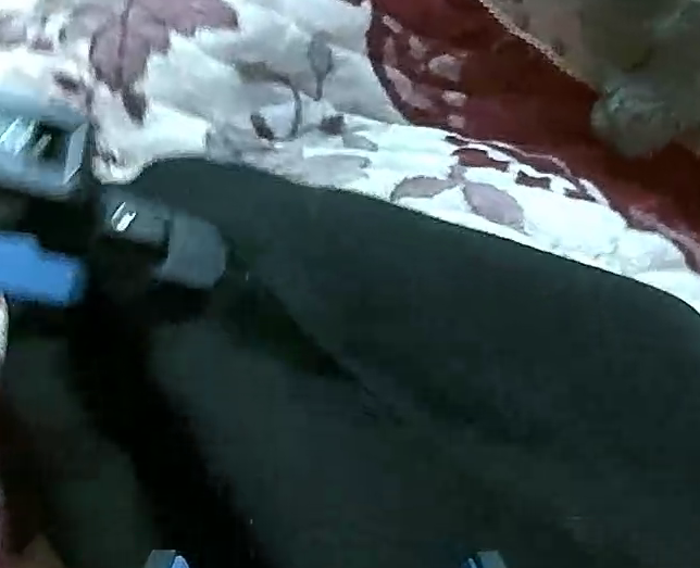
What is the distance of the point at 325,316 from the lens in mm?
166

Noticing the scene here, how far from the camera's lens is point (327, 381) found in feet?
0.507

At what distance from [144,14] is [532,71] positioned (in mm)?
281

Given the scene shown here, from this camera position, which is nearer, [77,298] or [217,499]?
[217,499]

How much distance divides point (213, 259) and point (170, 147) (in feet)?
0.836

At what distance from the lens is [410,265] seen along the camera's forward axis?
0.566ft

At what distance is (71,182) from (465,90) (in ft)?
1.349

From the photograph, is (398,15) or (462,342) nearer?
(462,342)

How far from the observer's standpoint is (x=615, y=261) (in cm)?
27.7

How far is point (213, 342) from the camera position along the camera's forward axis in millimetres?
167

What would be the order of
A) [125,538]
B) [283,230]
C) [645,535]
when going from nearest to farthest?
[645,535], [125,538], [283,230]

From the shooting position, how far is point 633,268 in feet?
0.903

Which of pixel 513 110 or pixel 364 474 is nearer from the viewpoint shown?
pixel 364 474

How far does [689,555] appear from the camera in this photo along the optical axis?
112 millimetres

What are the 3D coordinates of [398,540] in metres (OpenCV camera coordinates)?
(0.010, 0.049, 0.122)

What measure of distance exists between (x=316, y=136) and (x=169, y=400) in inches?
12.28

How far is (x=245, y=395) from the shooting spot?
6.00 inches

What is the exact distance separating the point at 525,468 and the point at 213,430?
0.227 ft

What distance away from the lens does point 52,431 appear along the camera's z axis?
0.542ft

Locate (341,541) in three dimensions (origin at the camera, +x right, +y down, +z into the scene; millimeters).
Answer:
(-1, 49, 121)

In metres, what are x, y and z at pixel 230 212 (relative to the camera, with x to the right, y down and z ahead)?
(-0.035, -0.022, 0.199)

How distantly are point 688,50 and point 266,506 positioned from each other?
1.269ft

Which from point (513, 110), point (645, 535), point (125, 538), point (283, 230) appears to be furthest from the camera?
point (513, 110)
